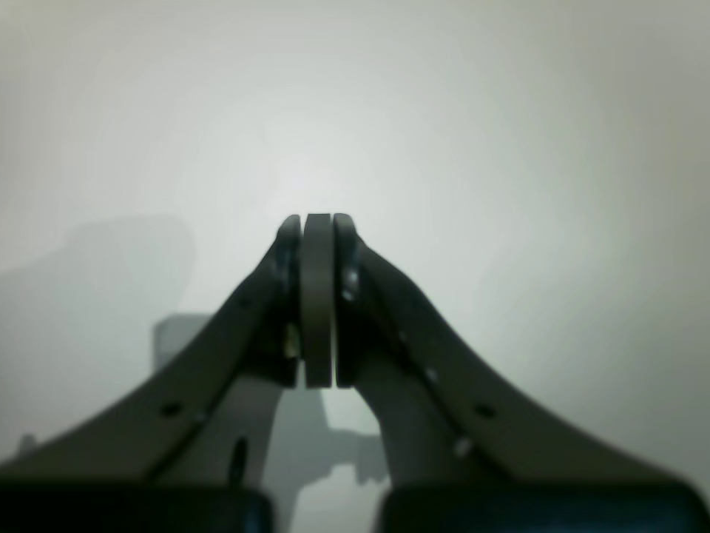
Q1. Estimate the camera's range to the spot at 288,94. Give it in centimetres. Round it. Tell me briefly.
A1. Measured from the camera, the spot at 288,94 is 18 centimetres away.

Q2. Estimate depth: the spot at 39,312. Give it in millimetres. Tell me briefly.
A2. Along the camera's viewing axis, the spot at 39,312 is 160 millimetres out.

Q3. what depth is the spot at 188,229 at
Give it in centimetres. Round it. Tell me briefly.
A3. From the lens, the spot at 188,229 is about 17 centimetres away.

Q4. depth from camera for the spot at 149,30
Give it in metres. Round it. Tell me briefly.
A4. Relative to the camera, the spot at 149,30 sits at a depth of 0.17 metres.

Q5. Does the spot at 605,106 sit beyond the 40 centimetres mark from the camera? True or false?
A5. False.

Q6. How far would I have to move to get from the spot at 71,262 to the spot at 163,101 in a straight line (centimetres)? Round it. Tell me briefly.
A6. The spot at 71,262 and the spot at 163,101 are 8 centimetres apart.

